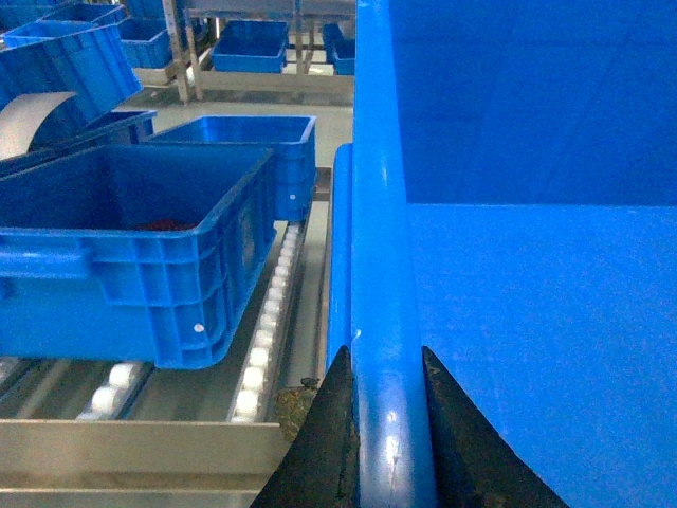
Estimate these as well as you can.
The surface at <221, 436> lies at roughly 394 mm from the camera.
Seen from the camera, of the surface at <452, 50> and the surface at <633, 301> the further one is the surface at <633, 301>.
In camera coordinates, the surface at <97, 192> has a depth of 769 mm.
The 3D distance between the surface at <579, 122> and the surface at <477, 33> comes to 92 mm.
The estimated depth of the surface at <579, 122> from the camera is 254 mm.
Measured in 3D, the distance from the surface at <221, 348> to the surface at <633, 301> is 399 mm.
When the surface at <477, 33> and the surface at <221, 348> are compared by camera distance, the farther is the surface at <221, 348>.
